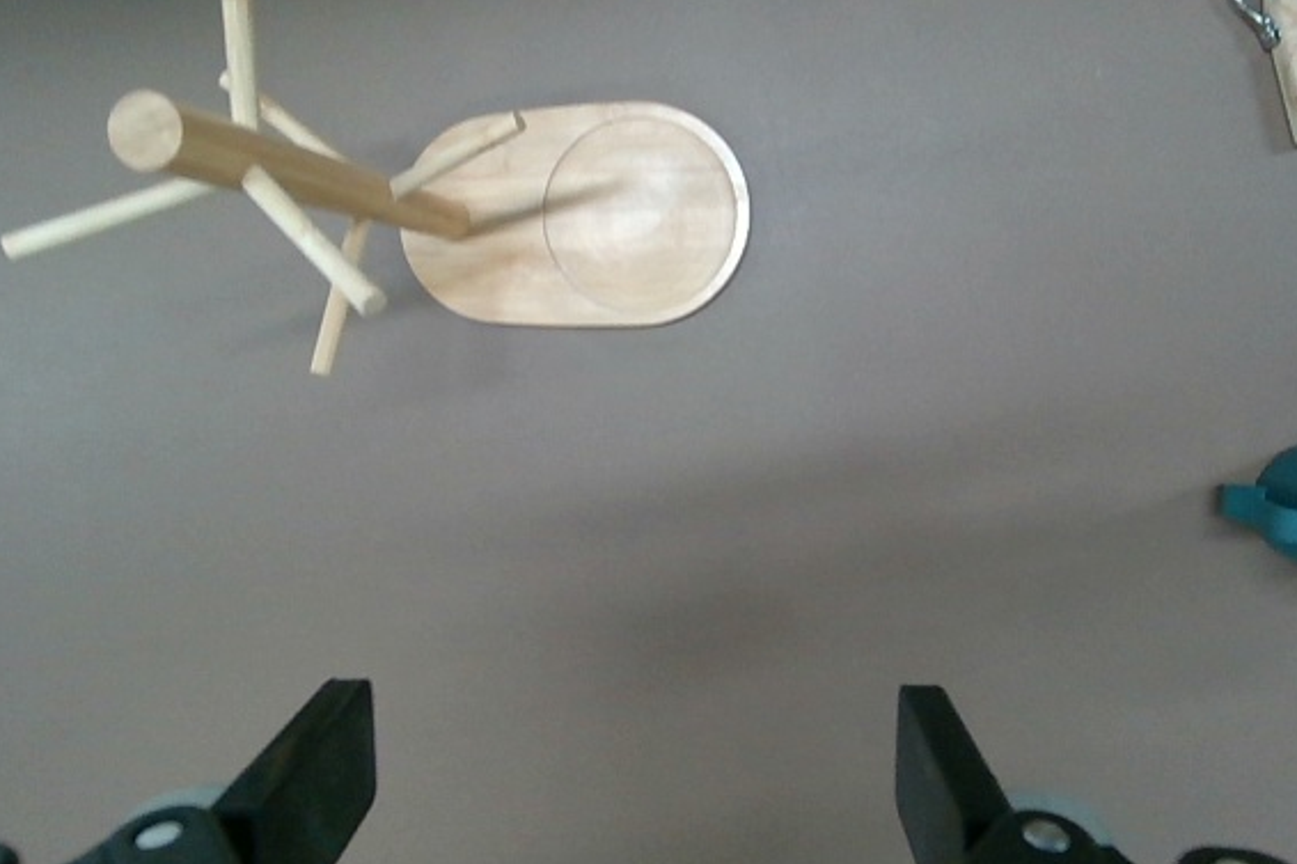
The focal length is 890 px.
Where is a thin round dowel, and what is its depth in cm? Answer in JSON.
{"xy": [95, 218], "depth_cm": 31.5}
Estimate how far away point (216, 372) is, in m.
0.568
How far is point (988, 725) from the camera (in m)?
0.551
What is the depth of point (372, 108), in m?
0.551
